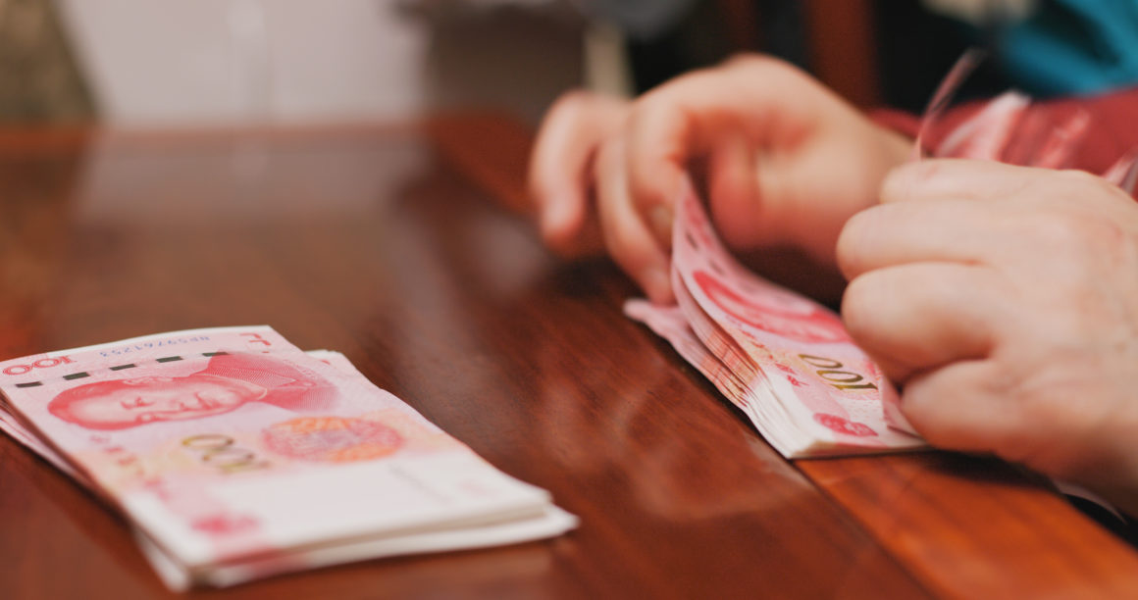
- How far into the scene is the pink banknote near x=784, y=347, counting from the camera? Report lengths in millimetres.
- 425 mm or so.
